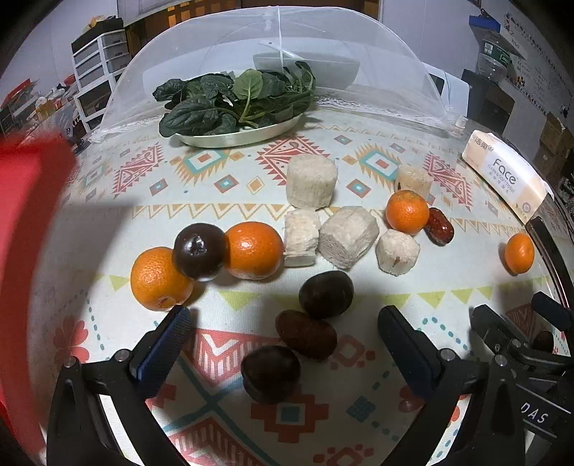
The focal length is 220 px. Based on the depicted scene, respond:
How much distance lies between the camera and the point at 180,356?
0.100 metres

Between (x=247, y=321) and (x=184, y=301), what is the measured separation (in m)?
0.037

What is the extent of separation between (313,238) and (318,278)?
0.022m

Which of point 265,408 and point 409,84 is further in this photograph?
point 409,84

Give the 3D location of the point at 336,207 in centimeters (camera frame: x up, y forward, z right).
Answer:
(2.7, 16.4, 3.9)

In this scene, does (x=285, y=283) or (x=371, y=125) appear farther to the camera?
(x=371, y=125)

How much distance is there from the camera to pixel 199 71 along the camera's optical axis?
335 mm

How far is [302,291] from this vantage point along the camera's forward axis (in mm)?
108

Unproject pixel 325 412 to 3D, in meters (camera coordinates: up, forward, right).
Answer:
(-0.083, 0.084, 0.020)

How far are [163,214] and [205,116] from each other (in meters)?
0.109

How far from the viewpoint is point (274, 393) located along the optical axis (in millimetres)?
78

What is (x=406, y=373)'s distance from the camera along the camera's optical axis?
6.9cm

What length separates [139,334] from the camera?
0.104 metres

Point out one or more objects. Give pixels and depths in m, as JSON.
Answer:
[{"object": "small orange", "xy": [407, 212], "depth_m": 0.129}, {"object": "patterned desk", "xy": [230, 194], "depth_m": 0.173}, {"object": "red date", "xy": [440, 226], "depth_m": 0.133}]

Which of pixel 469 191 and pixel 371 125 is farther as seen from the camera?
pixel 371 125

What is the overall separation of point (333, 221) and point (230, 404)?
112 millimetres

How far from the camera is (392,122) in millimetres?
280

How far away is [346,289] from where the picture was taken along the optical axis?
4.11 inches
